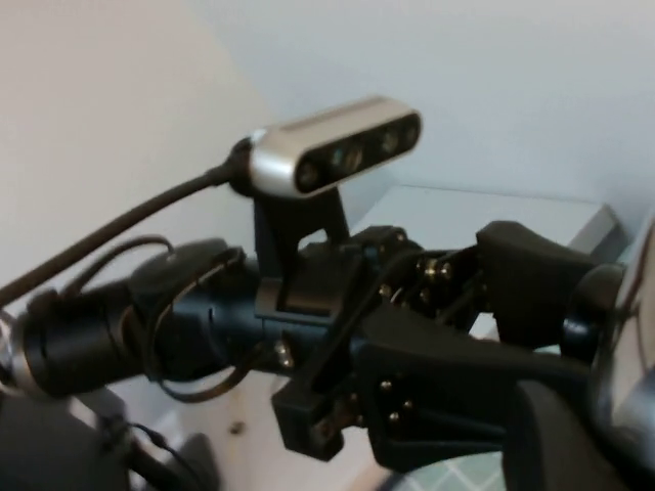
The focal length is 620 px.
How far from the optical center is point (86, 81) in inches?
37.37

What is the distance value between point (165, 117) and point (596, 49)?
2.276 feet

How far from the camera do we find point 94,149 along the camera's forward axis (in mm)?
967

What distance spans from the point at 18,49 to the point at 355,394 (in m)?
0.892

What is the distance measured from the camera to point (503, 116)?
28.10 inches

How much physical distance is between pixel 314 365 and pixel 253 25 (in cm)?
81.9

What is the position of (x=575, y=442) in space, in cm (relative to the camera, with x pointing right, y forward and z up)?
(3.6, 9.1, -2.7)

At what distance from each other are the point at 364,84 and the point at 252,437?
52.1cm

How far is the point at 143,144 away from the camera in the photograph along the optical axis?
1009 mm

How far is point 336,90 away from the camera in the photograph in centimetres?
92.7

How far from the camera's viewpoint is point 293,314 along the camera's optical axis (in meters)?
0.218

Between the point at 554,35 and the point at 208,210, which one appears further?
the point at 208,210

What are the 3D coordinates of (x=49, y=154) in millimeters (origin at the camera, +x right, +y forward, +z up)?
(-412, 933, 155)

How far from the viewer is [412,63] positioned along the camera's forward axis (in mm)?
746

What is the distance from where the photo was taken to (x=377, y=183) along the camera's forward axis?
115.2cm

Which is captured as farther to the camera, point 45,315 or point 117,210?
point 117,210

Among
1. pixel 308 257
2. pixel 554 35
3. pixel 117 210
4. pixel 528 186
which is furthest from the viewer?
pixel 117 210

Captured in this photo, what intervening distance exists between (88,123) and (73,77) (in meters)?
0.069

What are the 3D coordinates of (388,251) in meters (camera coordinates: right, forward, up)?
(0.026, 0.257, 0.003)

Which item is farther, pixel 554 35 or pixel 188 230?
pixel 188 230

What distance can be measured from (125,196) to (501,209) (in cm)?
58.6

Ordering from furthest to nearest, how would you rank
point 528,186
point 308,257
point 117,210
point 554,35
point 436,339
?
point 117,210 > point 528,186 > point 554,35 > point 308,257 > point 436,339

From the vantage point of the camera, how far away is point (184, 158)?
3.448 ft
